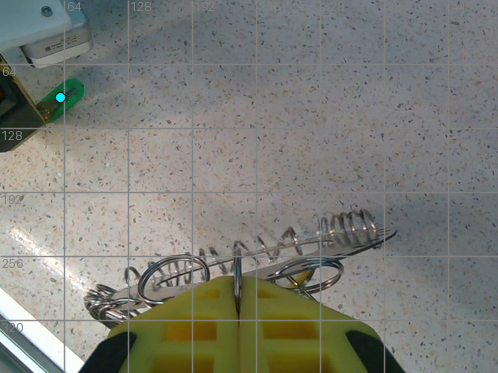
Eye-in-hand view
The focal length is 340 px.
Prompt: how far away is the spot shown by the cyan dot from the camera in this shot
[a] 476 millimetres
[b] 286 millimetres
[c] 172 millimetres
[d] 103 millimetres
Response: b

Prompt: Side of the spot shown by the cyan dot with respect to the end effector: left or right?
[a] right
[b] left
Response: b

